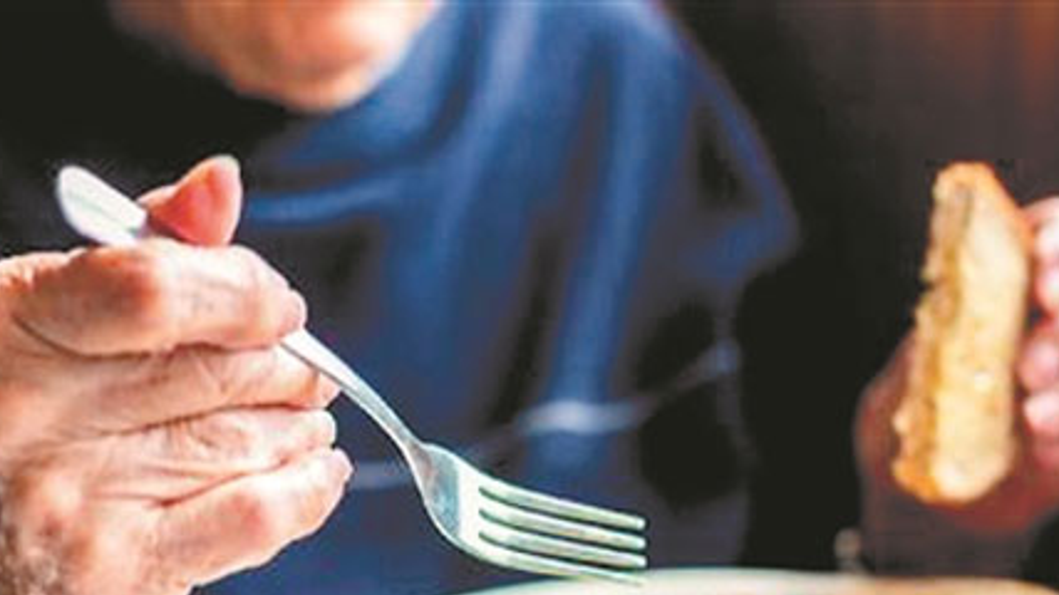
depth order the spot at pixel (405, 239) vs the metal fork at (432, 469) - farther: The spot at pixel (405, 239).
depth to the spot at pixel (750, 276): 1.4 meters.
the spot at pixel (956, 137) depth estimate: 1.3 meters.
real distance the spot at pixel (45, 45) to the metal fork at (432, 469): 0.3 meters.
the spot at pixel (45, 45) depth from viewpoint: 1.2 meters.
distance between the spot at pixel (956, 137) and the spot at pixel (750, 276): 0.1 meters.
